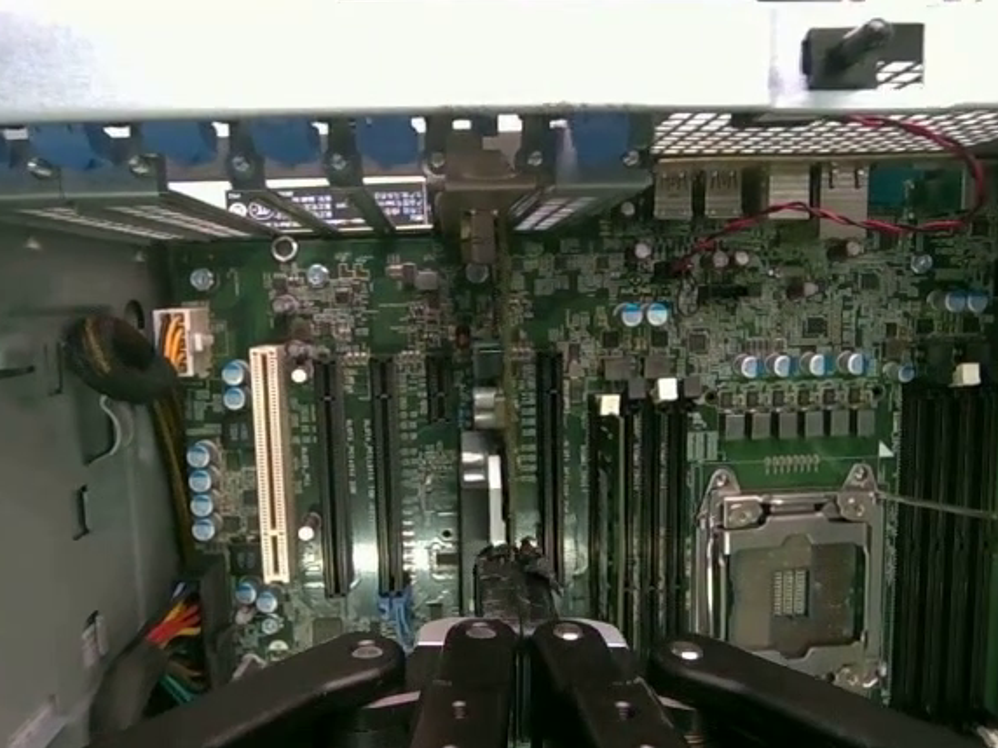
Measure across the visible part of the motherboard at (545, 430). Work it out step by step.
Physical span ≈ 31.0 cm
Edges: (189, 427), (993, 436)
Apparent span = sqrt((993 - 189)^2 + (436 - 427)^2) = 804 px
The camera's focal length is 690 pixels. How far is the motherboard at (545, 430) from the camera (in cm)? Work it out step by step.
Distance from the camera = focal length * physical span / apparent span = 690 * 31.0 / 804 = 26.6 cm
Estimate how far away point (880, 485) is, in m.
0.269
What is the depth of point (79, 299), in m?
0.198
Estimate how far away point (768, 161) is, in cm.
22.2
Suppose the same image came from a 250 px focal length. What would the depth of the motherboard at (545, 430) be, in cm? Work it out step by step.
Distance from the camera = focal length * physical span / apparent span = 250 * 31.0 / 804 = 9.6 cm
